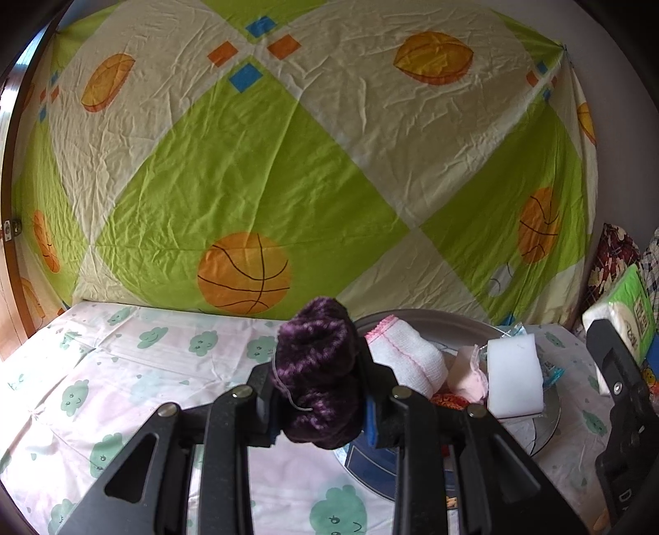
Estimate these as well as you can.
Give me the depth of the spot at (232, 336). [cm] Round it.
about 37 cm
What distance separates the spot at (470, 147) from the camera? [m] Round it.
about 0.30 m
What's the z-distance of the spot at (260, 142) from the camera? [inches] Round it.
about 11 in
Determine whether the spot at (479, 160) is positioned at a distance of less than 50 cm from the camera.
yes
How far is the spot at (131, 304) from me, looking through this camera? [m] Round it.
about 0.40 m
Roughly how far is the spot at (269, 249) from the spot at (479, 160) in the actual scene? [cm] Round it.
about 35 cm
